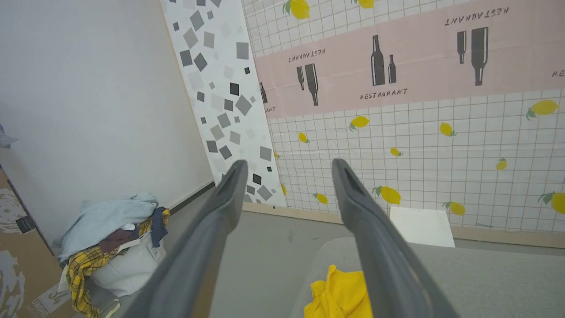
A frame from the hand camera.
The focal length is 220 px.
[request] The point at (116, 128) vs the point at (440, 103): how much deeper into the scene is the first? A rough figure will do. Answer in a sentence.
[reply] The additional distance from the camera to the point at (116, 128), beyond the point at (440, 103), is 21 inches.
[request] is the point at (289, 257) closer than 30 inches to the camera
True or false?
[reply] False
[request] is the point at (400, 172) behind the point at (256, 91) depth-wise
True or false?
[reply] False
